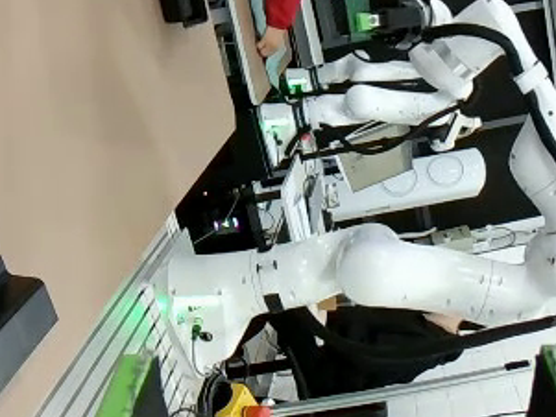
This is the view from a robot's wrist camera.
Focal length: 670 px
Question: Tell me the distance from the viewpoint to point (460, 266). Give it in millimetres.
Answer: 1032 mm

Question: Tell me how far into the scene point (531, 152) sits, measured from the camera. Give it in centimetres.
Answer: 105.3 cm

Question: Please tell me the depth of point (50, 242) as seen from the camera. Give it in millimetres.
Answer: 506 mm

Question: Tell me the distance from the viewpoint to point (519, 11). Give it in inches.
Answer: 180.4 in

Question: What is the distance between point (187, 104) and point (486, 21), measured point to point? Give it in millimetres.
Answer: 488 mm

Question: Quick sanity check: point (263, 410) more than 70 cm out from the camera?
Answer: yes

